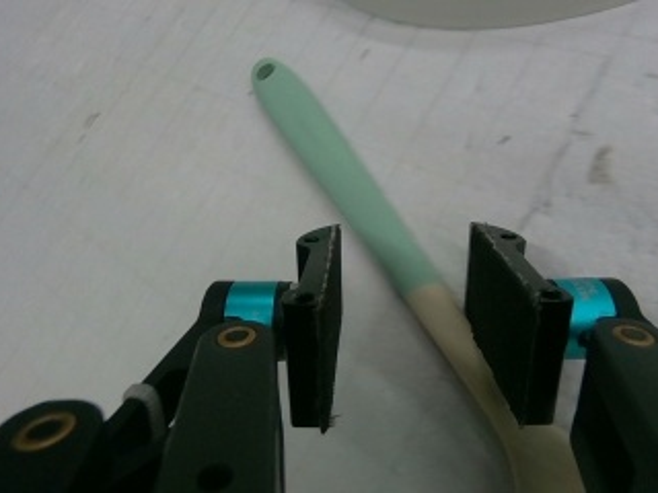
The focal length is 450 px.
Depth of the spot at (x=393, y=370) from the viewer? Answer in a sentence.

Measured from the camera, the spot at (x=393, y=370) is 11 centimeters away.

Is there a wooden spoon in view?

Yep.

